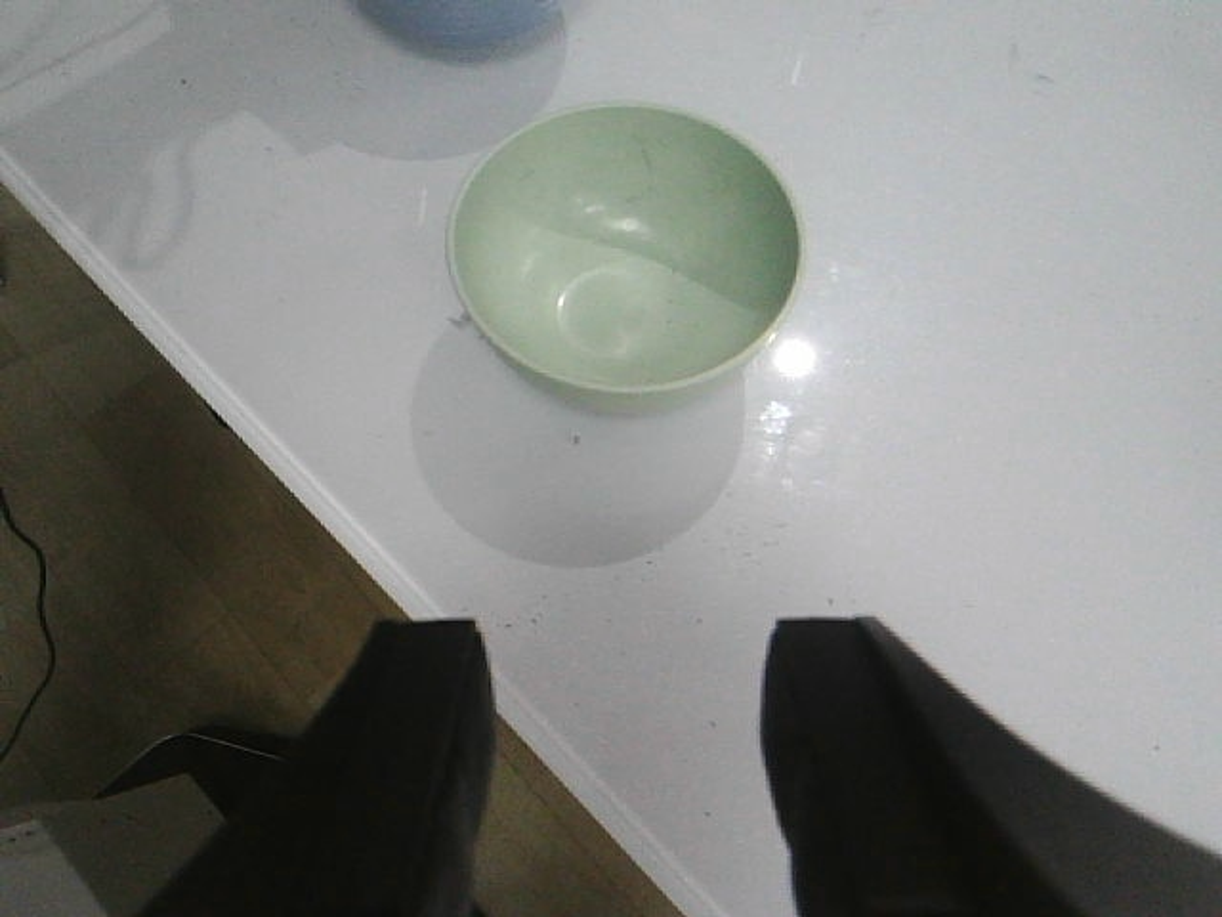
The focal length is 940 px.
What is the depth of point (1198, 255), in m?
0.431
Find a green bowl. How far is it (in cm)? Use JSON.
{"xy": [625, 247], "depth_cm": 42.2}
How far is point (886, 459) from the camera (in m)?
0.383
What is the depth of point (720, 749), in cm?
33.5
